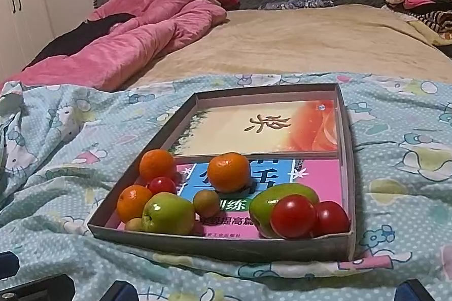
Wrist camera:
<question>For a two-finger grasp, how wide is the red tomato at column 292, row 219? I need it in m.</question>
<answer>0.030 m</answer>
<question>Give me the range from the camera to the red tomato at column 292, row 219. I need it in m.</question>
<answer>0.198 m</answer>
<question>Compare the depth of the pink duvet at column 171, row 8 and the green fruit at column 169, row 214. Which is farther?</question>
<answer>the pink duvet</answer>
